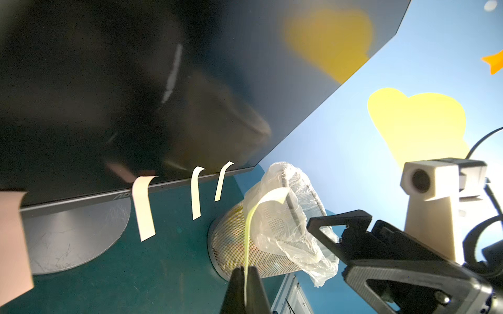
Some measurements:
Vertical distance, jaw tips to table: 32 cm
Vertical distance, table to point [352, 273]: 34 cm
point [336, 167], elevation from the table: 33 cm
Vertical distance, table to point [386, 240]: 37 cm
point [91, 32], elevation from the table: 33 cm
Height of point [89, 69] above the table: 31 cm
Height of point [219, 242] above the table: 4 cm
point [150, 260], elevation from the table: 0 cm
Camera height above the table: 38 cm
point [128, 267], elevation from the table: 0 cm
